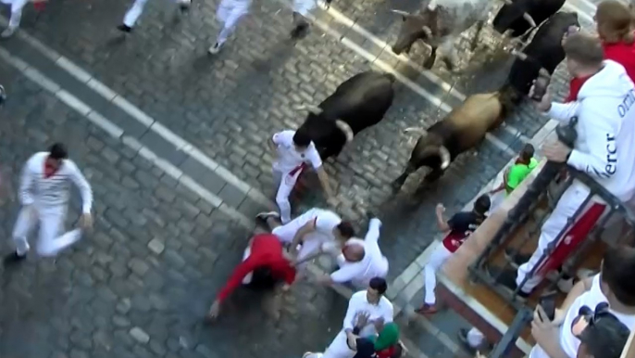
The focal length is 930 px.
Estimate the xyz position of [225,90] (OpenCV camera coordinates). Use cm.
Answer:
(-124, -119, 1255)

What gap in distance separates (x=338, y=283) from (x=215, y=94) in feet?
12.2

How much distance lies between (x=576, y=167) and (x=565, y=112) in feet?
1.38

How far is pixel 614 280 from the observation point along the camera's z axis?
17.7 ft

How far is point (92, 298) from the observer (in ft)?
32.7

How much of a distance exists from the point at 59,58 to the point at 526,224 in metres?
7.02

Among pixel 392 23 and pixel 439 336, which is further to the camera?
pixel 392 23

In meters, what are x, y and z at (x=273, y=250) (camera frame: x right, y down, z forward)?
(-0.45, 0.74, 9.55)

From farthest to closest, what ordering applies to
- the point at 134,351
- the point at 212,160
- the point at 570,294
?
the point at 212,160 → the point at 134,351 → the point at 570,294

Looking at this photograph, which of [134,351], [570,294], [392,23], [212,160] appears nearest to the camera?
[570,294]

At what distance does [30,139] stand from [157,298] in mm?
2638

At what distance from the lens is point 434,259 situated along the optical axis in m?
9.91

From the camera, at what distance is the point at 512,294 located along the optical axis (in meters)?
7.83

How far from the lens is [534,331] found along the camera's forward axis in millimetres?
6090

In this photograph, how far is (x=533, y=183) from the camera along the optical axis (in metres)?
7.00

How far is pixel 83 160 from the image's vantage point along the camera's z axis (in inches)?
440

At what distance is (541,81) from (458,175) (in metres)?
4.88

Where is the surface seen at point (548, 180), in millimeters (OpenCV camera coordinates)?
(1710, 10, 6891)

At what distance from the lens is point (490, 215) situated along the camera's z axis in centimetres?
876

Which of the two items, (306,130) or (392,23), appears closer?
(306,130)

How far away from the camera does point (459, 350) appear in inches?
416

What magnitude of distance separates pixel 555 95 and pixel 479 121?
8.26 feet

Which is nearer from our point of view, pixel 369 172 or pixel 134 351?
pixel 134 351
